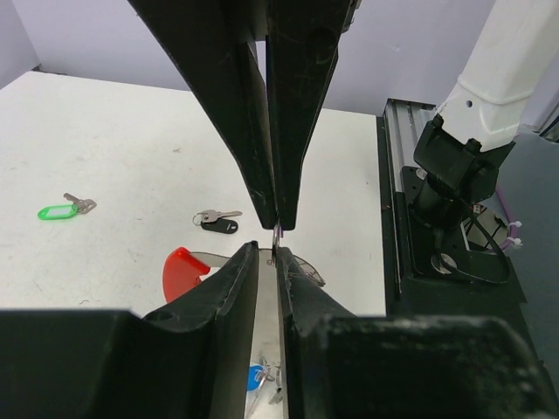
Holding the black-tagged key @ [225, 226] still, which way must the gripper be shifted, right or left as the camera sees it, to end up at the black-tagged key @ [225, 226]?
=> Left
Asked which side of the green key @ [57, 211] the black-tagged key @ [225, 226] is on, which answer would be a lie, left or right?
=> Left
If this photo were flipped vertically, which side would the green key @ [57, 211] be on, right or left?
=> Left
